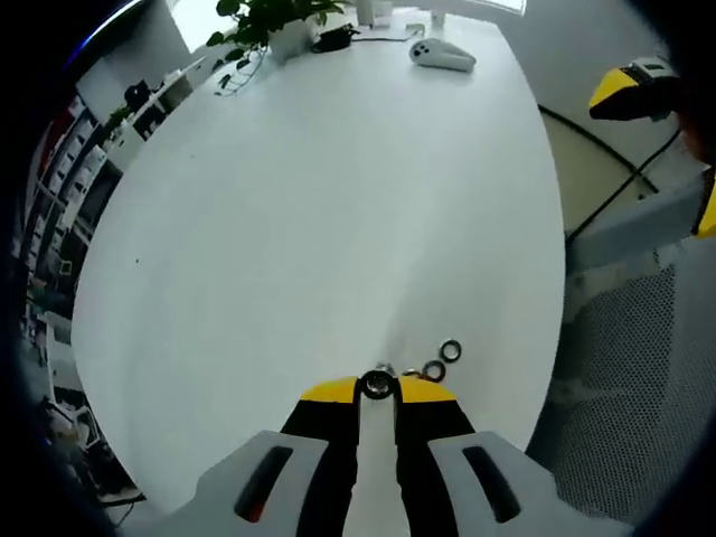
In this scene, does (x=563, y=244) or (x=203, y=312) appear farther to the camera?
(x=203, y=312)

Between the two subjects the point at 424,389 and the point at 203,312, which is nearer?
the point at 424,389

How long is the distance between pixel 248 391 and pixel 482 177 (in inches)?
13.08

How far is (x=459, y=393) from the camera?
169 mm

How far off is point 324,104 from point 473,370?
41.7 centimetres

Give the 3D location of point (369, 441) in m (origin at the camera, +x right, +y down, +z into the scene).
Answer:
(-0.002, 0.140, 0.164)

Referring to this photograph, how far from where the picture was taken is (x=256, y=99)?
36.5 centimetres

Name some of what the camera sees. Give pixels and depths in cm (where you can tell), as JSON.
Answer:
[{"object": "potted plant", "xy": [274, 17]}, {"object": "white controller", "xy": [442, 54]}, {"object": "small metal threaded stud", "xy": [378, 384], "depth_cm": 12.3}, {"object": "table", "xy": [313, 201], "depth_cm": 24.3}]

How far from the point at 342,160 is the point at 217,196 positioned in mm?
185

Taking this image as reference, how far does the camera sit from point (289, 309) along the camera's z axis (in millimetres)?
207

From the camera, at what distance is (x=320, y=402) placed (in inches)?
3.20

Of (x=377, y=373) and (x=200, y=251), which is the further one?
(x=200, y=251)

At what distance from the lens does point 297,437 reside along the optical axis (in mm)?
58

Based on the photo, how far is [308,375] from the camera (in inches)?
7.36

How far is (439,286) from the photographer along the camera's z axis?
19.9cm

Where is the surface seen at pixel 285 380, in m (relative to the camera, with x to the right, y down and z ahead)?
(-0.077, 0.095, 0.187)

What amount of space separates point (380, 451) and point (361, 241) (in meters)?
0.191

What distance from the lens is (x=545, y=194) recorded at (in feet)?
0.715
